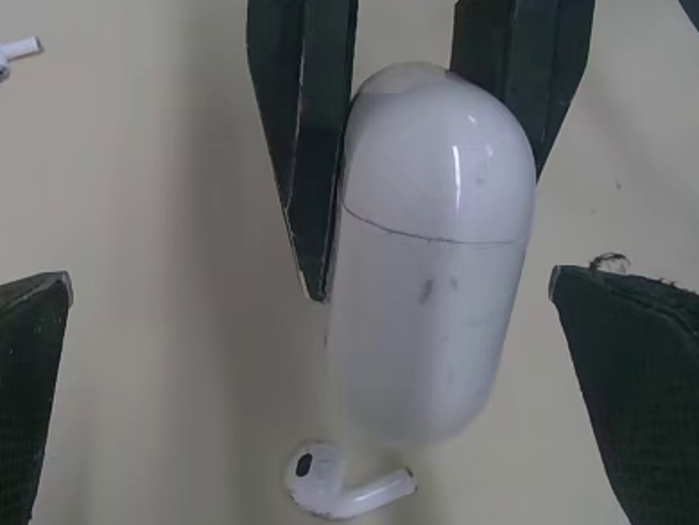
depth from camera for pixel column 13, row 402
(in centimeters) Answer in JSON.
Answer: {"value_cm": 7.4}
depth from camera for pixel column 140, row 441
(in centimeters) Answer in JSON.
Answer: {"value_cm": 17.9}
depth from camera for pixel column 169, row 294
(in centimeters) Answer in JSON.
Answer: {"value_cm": 20.6}
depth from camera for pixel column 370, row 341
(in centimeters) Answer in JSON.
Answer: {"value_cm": 8.9}
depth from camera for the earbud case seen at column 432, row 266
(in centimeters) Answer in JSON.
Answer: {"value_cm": 8.3}
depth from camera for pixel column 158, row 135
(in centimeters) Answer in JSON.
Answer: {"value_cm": 24.6}
